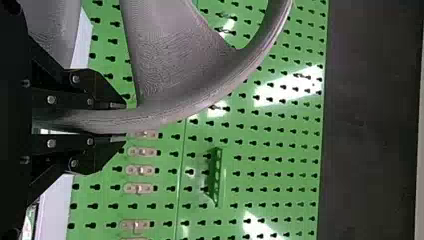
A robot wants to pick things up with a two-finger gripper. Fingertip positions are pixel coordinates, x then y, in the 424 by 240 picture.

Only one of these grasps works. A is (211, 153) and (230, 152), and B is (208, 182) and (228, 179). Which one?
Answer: B

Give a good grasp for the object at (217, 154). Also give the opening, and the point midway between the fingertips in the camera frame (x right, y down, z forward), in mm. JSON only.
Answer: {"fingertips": [[209, 173], [229, 174]], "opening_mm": 60, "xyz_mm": [18, 148, 614]}

